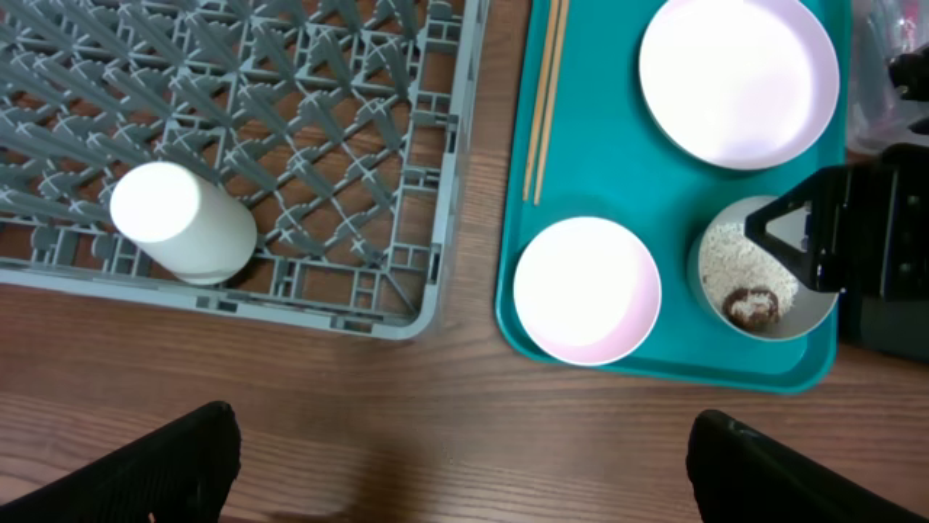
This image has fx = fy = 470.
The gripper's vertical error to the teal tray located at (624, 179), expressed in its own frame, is 0.052 metres down.
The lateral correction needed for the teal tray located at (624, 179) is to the right.
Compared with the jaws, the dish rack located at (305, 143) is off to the left.
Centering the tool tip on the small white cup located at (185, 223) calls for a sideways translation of 0.180 metres left.
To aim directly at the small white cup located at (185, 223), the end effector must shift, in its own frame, down.
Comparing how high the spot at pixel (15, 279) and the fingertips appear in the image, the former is higher.
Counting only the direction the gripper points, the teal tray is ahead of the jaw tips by 0.358 metres.
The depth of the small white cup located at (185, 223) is 0.301 metres.
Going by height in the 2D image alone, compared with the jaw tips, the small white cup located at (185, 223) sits higher.
